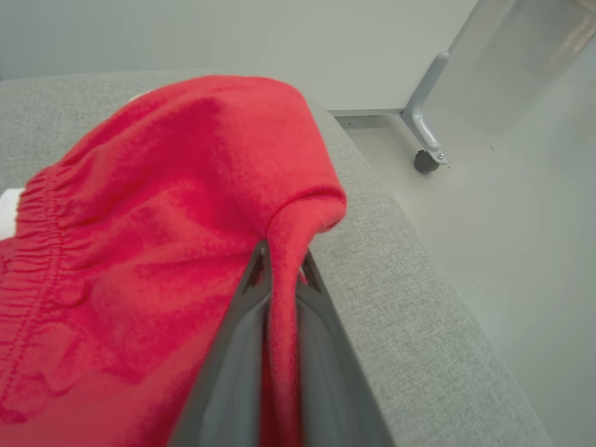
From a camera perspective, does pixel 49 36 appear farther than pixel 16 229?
Yes

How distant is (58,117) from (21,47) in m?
0.416

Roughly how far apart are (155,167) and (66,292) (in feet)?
0.244

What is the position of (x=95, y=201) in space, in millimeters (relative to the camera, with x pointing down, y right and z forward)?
(-11, -103, 146)

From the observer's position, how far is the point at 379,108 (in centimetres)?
91.8

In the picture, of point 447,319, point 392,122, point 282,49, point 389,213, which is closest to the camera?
point 447,319

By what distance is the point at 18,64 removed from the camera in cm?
46.0

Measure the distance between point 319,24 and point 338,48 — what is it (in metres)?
0.082

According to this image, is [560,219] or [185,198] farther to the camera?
[560,219]

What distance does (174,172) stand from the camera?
0.143 m

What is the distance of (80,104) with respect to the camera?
0.743ft

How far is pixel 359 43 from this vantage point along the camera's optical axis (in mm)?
711

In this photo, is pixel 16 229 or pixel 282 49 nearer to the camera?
pixel 16 229

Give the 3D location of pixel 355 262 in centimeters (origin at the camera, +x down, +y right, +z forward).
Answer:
(2.6, 3.7, 20.5)

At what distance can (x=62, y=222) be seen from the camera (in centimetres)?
14.9

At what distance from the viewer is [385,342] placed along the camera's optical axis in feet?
0.596

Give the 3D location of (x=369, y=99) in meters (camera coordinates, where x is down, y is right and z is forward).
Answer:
(-0.346, 0.197, 0.875)

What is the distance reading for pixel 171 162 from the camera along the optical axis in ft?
0.463

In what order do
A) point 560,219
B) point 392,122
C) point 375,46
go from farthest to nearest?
point 392,122
point 560,219
point 375,46

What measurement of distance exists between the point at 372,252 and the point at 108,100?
241mm

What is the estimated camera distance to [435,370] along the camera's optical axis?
0.182 metres

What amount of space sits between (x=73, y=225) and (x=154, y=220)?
0.166 ft

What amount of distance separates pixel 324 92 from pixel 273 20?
0.780 ft
